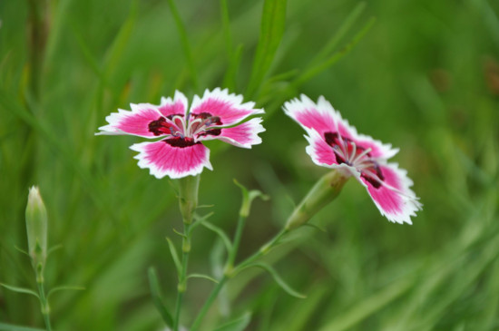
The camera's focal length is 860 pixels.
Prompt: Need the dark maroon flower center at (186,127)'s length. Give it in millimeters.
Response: ~15 mm.

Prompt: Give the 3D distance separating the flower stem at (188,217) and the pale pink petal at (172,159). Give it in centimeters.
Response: ~1.4 cm.

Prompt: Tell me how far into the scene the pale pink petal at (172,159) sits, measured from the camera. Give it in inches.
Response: ~6.5 in.

